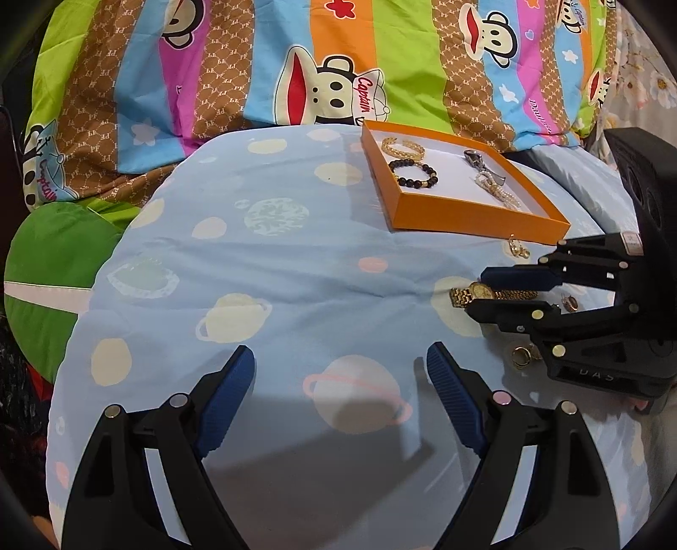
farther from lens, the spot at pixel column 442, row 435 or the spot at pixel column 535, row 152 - the spot at pixel column 535, row 152
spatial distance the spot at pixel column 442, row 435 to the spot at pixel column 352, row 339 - 2.8in
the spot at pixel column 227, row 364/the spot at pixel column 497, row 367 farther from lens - the spot at pixel column 497, row 367
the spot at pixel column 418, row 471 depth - 3.5in
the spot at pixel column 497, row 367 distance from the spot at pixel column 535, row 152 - 21.2in
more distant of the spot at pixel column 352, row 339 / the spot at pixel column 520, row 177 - the spot at pixel column 520, row 177
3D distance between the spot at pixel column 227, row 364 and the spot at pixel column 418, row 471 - 3.9in
